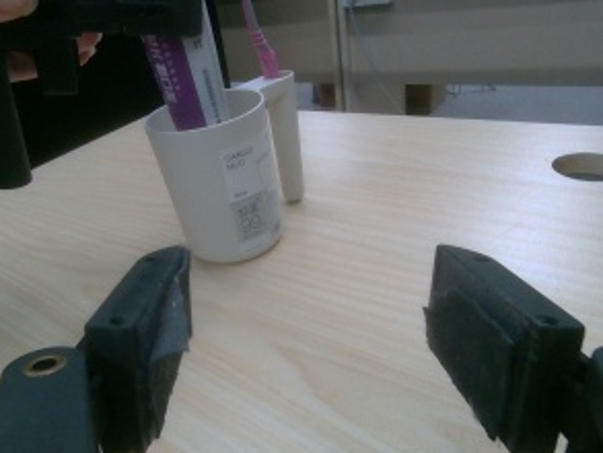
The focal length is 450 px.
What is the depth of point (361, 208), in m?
0.334
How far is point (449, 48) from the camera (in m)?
1.464
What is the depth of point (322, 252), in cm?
29.6
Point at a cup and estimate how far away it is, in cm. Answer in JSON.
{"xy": [217, 159], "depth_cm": 25.5}
